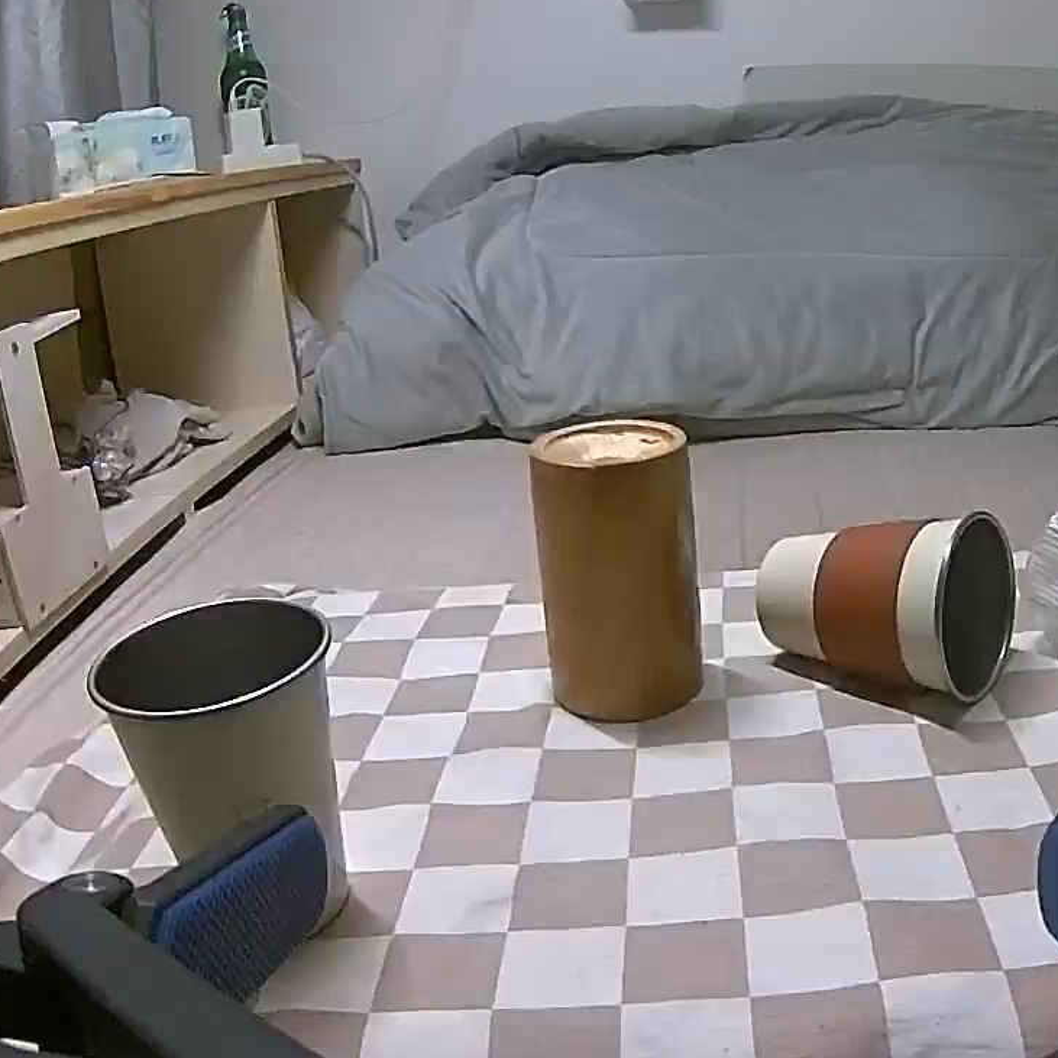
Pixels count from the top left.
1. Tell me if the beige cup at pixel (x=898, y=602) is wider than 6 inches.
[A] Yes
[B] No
[B]
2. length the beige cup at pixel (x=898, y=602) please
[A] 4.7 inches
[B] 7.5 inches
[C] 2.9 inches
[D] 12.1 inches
[A]
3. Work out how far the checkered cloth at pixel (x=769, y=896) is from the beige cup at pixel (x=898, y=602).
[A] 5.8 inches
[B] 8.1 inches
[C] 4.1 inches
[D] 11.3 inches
[A]
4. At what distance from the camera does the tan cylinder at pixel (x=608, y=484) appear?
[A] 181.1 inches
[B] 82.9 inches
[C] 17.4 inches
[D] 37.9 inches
[C]
